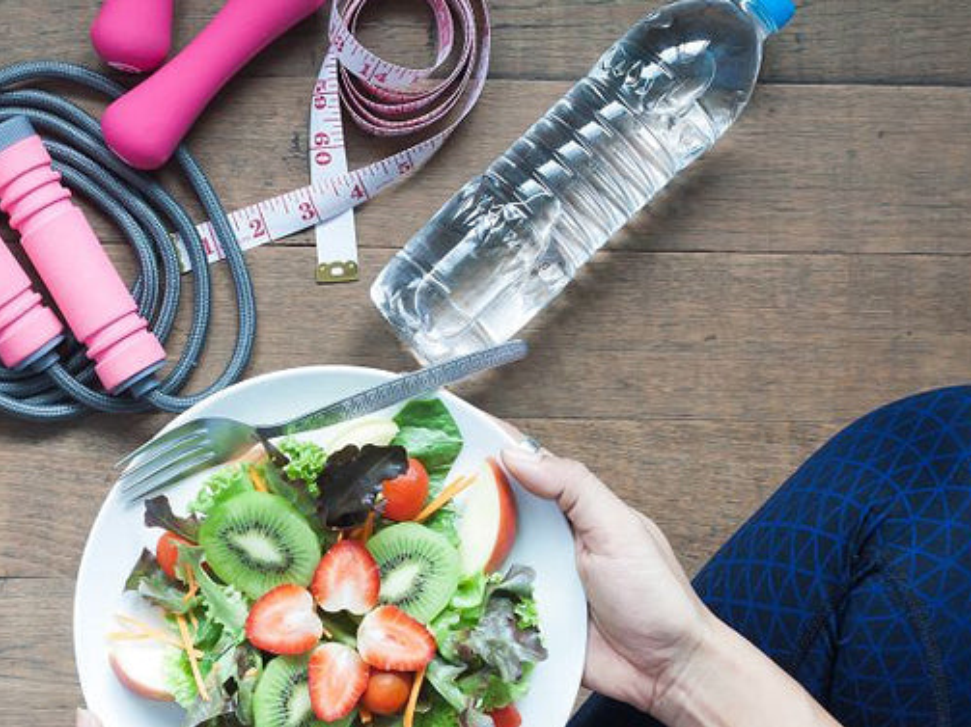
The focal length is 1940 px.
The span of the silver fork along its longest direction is 19.5 cm.
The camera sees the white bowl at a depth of 91.7 cm.
